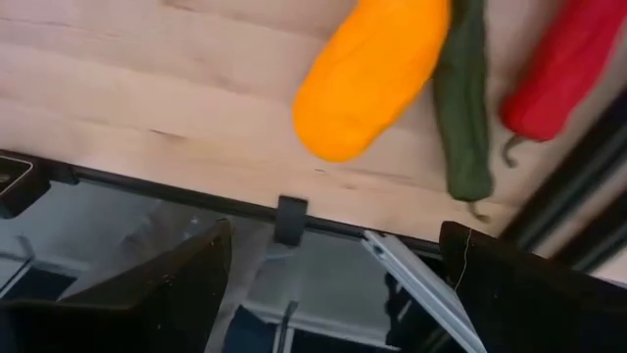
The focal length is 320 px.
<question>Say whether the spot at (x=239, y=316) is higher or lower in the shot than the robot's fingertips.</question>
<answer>lower</answer>
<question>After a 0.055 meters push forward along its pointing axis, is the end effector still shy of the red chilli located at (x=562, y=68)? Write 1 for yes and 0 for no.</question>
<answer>1</answer>
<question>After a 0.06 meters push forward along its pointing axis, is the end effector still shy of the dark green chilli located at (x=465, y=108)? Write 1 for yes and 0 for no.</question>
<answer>1</answer>
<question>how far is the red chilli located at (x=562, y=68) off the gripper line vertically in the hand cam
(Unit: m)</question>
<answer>up: 0.053</answer>
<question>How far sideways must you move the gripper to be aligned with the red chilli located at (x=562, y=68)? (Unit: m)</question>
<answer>right: 0.113</answer>
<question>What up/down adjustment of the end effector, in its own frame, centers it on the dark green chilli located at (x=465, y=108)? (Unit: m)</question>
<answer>up: 0.031</answer>
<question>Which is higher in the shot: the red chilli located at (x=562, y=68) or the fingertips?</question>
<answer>the red chilli located at (x=562, y=68)</answer>
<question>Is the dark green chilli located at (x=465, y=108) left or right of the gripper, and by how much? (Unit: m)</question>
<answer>right: 0.075</answer>
